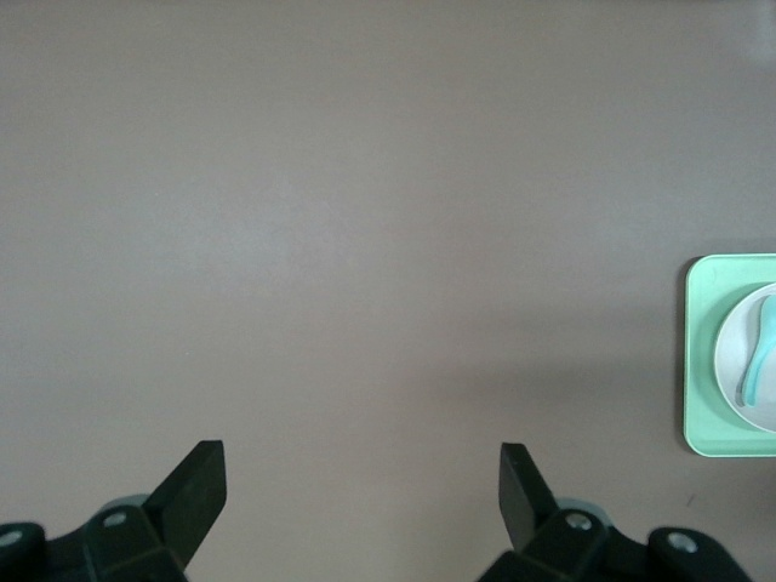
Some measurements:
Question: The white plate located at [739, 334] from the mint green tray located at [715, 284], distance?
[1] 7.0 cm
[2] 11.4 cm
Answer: [1] 7.0 cm

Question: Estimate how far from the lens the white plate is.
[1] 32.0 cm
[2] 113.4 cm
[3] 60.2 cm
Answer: [3] 60.2 cm

